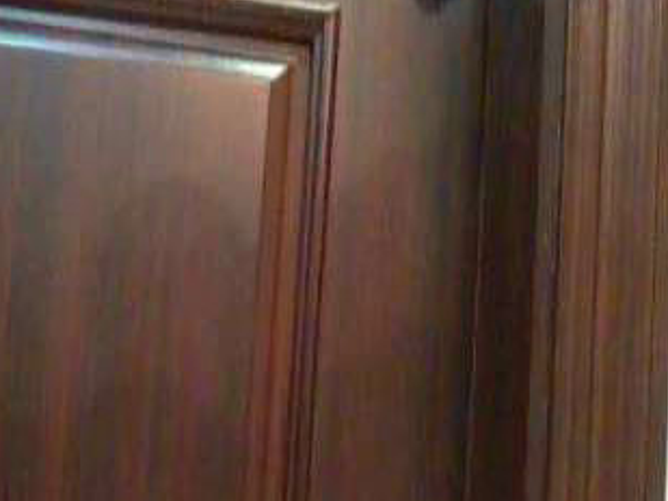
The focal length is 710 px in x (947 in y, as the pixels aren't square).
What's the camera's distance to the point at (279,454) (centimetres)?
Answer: 49.1 centimeters
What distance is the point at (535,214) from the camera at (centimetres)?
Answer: 44.5 centimeters
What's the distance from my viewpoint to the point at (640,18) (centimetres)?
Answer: 44.3 centimeters
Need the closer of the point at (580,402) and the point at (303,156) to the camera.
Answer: the point at (580,402)
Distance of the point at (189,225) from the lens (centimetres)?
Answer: 50.0 centimeters
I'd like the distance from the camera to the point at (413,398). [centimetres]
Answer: 51.1 centimeters
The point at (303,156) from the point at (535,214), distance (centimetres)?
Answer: 16.7 centimeters
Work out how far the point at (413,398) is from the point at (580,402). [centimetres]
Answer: 12.9 centimeters
